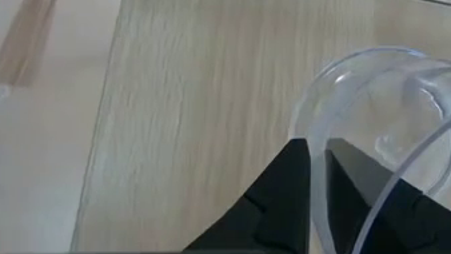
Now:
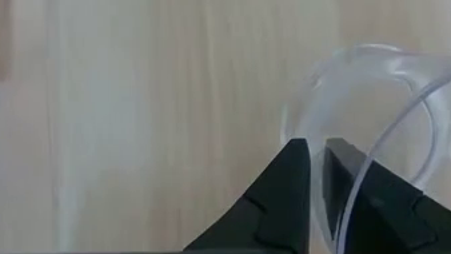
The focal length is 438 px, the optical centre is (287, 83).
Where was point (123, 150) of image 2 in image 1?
[151, 190]
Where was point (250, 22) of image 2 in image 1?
[291, 94]
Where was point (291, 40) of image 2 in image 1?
[324, 119]
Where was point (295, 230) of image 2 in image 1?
on the gripper
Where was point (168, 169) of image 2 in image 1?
[189, 217]
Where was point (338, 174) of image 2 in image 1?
on the gripper
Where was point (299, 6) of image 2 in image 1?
[337, 88]
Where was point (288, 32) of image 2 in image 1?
[323, 111]
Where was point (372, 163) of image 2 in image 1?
on the gripper
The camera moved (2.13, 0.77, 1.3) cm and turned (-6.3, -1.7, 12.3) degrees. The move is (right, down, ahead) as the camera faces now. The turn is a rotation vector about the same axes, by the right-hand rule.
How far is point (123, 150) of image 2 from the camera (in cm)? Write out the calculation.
Match in image 1: (151, 190)
Lens distortion: small
With the camera's turn undone = (151, 190) rotated by (6.3, 1.7, -12.3) degrees = (188, 164)
Disparity in x = 188 − 123 = 65 px
Pixels from centre = 188 − 287 = -99 px
Depth = (focal length × move right − pixels from centre × move ahead) / disparity = (438 × 2.13 − (-99) × 1.3) / 65 = (932.94 − (-128.7)) / 65 = 1061.64 / 65 = 16.3 cm
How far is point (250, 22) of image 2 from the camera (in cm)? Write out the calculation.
Match in image 1: (291, 94)
Lens distortion: small
With the camera's turn undone = (291, 94) rotated by (6.3, 1.7, -12.3) degrees = (301, 44)
Disparity in x = 301 − 250 = 51 px
Pixels from centre = 301 − 287 = 14 px
Depth = (focal length × move right − pixels from centre × move ahead) / disparity = (438 × 2.13 − 14 × 1.3) / 51 = (932.94 − 18.2) / 51 = 914.74 / 51 = 17.9 cm
